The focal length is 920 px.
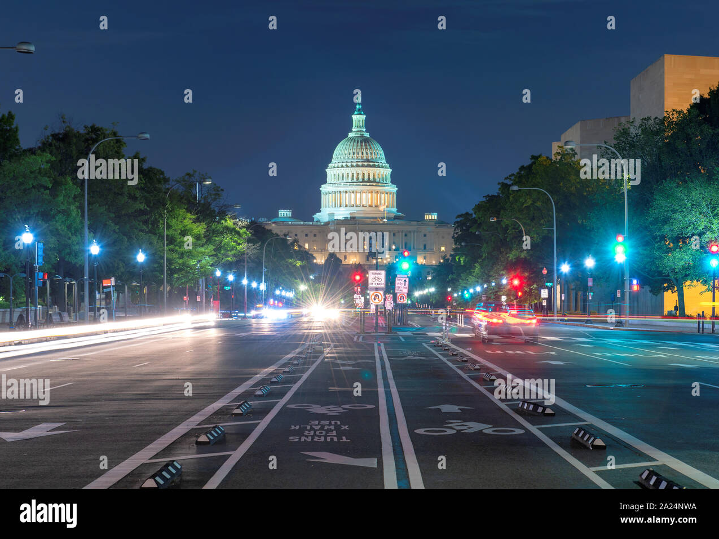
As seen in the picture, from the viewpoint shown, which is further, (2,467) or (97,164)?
(97,164)

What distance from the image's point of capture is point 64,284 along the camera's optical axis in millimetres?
69091

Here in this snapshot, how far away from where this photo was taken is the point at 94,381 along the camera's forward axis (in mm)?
21366

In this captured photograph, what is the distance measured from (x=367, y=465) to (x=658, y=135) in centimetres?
5798

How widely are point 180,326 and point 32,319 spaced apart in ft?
36.4

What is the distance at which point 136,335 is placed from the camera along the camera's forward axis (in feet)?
159

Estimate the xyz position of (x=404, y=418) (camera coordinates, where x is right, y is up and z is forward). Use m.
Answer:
(0.71, -2.33, 14.39)

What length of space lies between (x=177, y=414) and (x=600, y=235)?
58.7 meters

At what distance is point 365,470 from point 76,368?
17.6 metres

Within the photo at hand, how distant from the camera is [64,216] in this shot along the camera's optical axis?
59.8m

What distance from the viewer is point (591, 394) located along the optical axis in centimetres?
1805

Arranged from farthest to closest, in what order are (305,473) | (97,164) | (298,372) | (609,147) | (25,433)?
(97,164), (609,147), (298,372), (25,433), (305,473)

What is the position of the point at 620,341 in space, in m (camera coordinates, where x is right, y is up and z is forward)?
(11.82, -3.26, 41.61)

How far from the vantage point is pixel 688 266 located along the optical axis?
5944 centimetres

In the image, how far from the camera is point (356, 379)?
21656 millimetres

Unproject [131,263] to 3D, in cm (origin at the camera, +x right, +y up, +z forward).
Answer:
(-1947, 51, 7835)

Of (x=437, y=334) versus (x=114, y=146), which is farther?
(x=114, y=146)

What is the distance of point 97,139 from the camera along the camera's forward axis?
232 ft

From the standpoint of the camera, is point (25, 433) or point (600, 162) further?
point (600, 162)

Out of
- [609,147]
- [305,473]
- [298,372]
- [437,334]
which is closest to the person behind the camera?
[305,473]

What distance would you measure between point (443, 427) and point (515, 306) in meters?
34.2

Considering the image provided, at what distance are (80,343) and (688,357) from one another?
995 inches

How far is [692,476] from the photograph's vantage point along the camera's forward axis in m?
9.61
